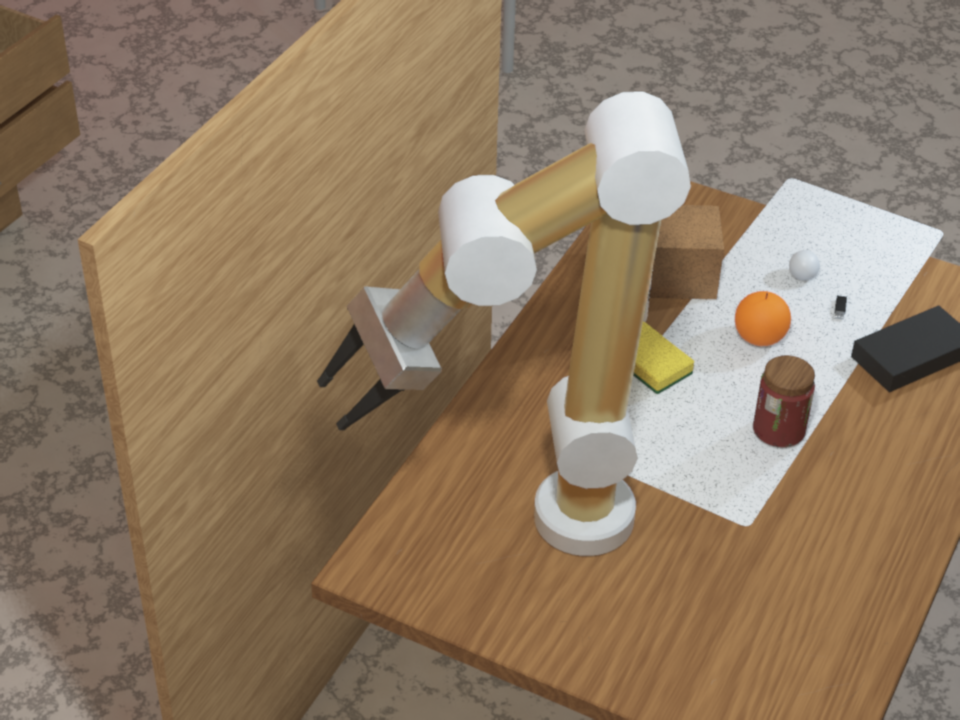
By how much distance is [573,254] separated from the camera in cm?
249.6

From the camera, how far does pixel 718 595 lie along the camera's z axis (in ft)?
6.710

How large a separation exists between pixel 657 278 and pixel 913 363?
0.360m

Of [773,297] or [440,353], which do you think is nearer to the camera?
[773,297]

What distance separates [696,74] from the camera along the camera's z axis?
4219 mm

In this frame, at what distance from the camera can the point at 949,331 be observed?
234.3 cm

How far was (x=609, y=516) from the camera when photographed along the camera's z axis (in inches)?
82.10

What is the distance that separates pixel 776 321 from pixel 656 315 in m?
0.173

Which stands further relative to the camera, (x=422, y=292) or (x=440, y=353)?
(x=440, y=353)

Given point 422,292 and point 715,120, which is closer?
point 422,292

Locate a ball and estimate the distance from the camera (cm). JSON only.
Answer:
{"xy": [804, 265], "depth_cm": 243.2}

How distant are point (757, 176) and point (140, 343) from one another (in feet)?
7.274

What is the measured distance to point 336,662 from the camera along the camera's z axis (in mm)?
2900

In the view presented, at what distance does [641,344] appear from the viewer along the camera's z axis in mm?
2322

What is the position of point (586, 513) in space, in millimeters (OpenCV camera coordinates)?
(125, 180, 2068)

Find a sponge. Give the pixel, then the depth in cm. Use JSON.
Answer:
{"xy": [660, 361], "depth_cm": 229.9}

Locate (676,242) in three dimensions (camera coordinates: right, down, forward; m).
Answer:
(0.265, -0.158, 2.375)

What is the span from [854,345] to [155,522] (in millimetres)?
936

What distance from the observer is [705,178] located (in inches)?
154.22
